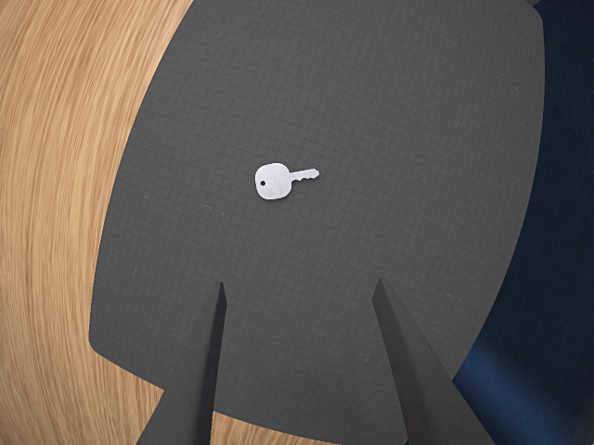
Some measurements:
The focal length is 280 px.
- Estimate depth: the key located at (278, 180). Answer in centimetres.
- 20.9 cm
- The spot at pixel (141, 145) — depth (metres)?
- 0.209 m
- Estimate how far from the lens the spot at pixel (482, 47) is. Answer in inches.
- 7.9 in
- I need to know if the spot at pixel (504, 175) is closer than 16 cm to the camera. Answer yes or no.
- no
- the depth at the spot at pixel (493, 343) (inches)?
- 18.7 in
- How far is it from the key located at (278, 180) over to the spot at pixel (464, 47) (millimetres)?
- 225 mm
